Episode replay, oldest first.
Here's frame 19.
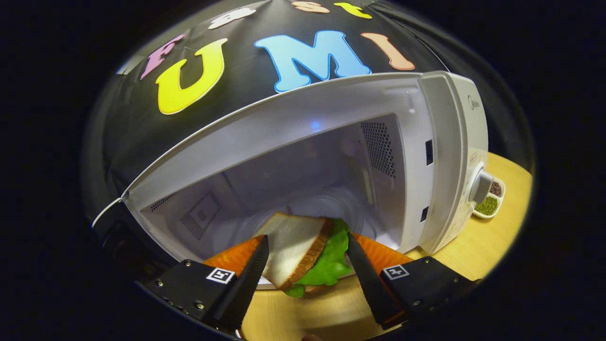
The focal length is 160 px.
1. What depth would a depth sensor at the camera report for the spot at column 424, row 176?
10 centimeters.
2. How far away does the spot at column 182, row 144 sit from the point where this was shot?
7 centimeters.
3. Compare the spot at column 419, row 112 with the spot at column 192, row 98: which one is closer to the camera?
The spot at column 419, row 112.
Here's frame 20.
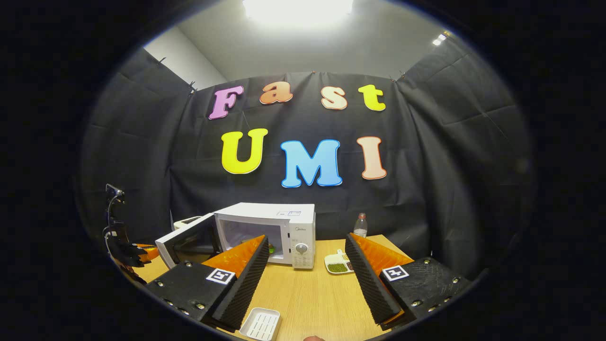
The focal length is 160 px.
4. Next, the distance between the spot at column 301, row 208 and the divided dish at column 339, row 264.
33 centimeters.
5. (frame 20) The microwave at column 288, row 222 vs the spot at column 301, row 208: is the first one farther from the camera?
No.
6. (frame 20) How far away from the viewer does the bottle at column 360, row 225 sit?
60 centimeters.
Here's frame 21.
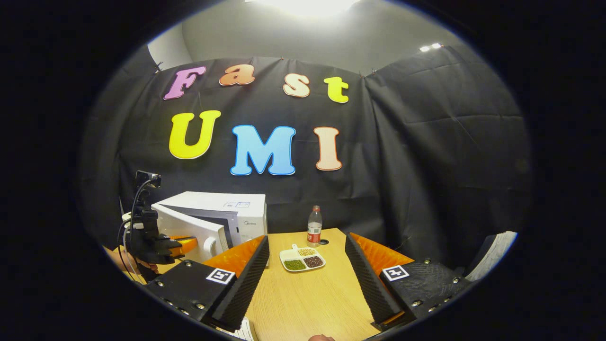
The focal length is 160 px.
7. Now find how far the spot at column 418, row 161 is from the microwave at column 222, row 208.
92 centimeters.
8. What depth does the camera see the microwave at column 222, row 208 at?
42 centimeters.
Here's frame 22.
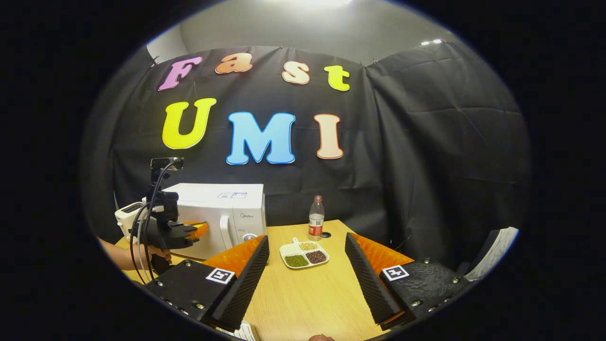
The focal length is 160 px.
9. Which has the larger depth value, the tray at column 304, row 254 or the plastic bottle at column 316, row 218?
The plastic bottle.
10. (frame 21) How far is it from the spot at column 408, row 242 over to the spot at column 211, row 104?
143 centimeters.
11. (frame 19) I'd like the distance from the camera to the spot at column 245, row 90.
34 centimeters.
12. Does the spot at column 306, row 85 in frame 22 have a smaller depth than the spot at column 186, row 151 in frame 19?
No.
